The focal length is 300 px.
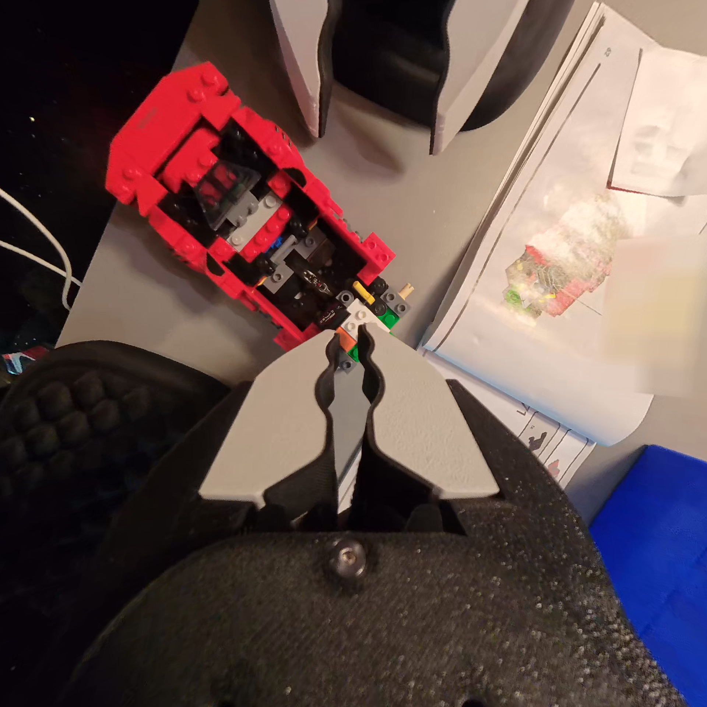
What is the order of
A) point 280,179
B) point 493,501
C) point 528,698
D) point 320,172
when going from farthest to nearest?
point 320,172
point 280,179
point 493,501
point 528,698

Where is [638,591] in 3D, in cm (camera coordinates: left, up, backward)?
(-14.7, -12.3, -15.3)

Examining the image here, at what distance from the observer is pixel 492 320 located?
0.509 ft

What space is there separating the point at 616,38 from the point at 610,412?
191 mm

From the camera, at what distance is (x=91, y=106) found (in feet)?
0.467

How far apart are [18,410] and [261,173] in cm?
16.3

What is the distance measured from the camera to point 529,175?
155 millimetres

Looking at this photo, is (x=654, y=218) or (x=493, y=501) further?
(x=654, y=218)

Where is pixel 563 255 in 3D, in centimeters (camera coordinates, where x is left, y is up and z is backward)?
(-11.4, 5.3, -16.0)

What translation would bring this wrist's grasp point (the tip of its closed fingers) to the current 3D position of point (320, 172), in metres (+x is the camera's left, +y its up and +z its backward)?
(0.016, 0.084, -0.009)

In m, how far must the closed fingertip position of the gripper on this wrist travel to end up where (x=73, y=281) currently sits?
0.160

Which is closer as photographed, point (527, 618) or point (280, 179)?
point (527, 618)

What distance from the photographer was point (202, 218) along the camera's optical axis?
0.132m

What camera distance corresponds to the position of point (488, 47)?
0.341 feet

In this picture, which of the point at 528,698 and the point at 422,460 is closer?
the point at 528,698

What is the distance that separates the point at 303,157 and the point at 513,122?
11.0 centimetres

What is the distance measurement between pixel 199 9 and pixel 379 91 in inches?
3.62

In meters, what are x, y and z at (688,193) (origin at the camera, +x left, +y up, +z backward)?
(-0.181, 0.087, -0.161)

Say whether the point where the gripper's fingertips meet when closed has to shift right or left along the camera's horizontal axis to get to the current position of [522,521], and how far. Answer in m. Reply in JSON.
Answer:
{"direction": "right", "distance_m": 0.034}

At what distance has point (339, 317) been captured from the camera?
146 millimetres

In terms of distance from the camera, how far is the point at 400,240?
0.160m

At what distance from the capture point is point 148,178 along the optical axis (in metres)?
0.120

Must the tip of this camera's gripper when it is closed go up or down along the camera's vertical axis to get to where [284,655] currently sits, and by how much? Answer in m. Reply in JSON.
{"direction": "down", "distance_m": 0.050}

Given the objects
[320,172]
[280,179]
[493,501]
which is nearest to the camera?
[493,501]

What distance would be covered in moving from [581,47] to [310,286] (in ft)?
0.598

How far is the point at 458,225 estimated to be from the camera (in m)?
0.160

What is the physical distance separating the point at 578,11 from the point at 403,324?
17.5cm
